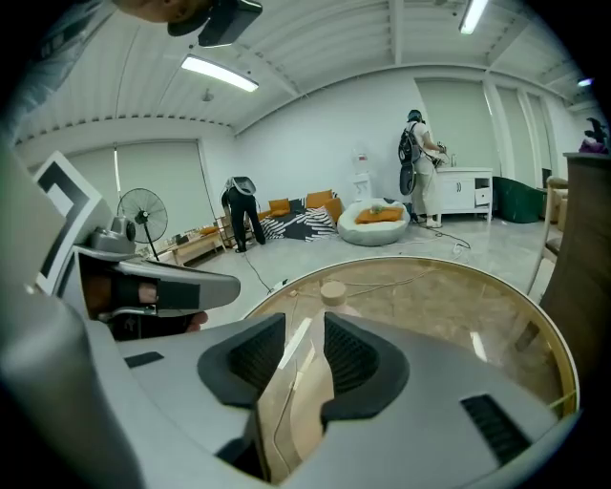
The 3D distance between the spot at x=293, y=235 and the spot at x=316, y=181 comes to 114cm.
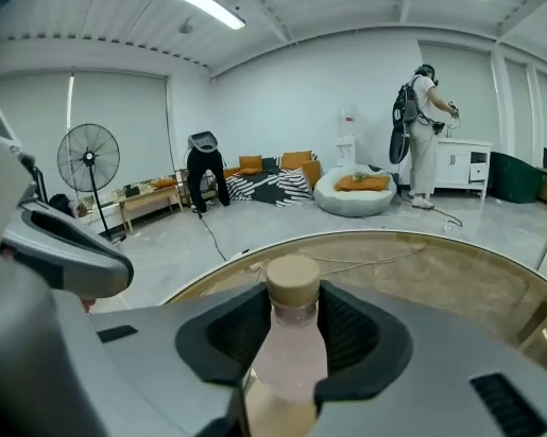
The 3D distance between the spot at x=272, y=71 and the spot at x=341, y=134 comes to 175cm.
